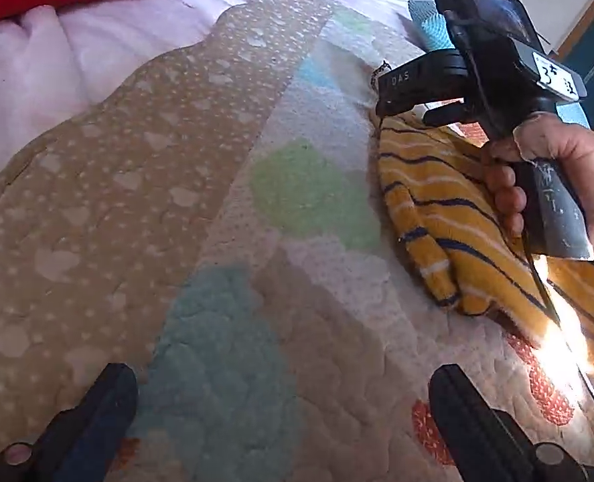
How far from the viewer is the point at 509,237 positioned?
227 millimetres

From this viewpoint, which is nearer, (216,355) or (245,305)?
(216,355)

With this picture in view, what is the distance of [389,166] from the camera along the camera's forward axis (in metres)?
0.263

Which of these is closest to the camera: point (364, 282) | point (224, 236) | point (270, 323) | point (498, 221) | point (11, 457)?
point (11, 457)

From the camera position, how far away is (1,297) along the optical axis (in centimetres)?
11.4

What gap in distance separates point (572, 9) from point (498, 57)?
2288 mm

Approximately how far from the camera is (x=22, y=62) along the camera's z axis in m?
0.206

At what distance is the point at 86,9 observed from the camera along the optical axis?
285 millimetres

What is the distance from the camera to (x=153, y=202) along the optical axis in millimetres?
176

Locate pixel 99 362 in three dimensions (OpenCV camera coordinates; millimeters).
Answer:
(-63, 38, 116)

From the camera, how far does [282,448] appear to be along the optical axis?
0.126 metres

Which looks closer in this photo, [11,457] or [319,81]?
[11,457]

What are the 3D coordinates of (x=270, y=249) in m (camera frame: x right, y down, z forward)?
(-0.012, 0.004, 0.192)

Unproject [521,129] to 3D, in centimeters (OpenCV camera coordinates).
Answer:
(12.9, -6.5, 20.5)

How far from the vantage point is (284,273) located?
7.31 inches

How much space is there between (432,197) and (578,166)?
94mm

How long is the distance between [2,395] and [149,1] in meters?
0.387

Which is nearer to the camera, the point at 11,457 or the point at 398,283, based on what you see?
the point at 11,457

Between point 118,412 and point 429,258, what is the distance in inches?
6.91

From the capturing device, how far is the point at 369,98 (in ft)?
1.280

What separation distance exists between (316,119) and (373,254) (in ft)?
0.412

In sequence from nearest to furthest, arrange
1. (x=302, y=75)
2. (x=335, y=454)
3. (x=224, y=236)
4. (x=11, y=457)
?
(x=11, y=457) → (x=335, y=454) → (x=224, y=236) → (x=302, y=75)

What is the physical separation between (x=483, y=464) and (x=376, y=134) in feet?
0.972
